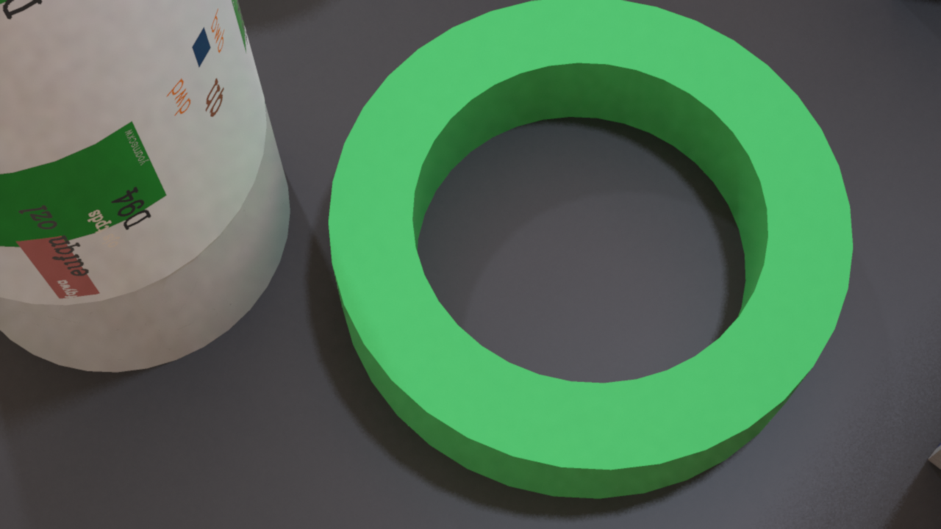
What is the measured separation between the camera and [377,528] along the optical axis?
0.893ft

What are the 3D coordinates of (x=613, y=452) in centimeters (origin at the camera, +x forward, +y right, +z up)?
(25.5, 2.8, -3.7)

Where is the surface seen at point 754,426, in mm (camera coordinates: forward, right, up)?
(263, 58, -33)

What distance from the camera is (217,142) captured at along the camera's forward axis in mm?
234

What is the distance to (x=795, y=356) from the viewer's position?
26.3 cm

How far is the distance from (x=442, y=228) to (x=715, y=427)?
81mm

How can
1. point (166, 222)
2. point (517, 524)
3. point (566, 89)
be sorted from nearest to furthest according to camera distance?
point (166, 222), point (517, 524), point (566, 89)

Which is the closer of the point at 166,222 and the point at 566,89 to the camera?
the point at 166,222

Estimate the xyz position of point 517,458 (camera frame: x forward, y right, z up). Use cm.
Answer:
(25.5, 0.9, -3.8)

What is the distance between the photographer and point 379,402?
0.930 feet

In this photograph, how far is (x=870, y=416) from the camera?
0.928 ft

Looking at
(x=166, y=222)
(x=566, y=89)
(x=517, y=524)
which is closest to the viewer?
(x=166, y=222)

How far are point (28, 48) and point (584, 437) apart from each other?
131 millimetres

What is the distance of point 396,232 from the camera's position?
0.898 ft

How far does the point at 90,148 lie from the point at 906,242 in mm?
188

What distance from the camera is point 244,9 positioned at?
1.066ft

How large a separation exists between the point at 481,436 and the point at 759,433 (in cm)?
6.5

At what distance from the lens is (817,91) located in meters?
0.316

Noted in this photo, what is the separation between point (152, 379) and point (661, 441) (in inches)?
4.44

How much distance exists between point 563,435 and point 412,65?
0.092 meters

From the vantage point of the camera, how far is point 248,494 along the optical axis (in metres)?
0.275

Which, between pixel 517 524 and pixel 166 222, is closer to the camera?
pixel 166 222
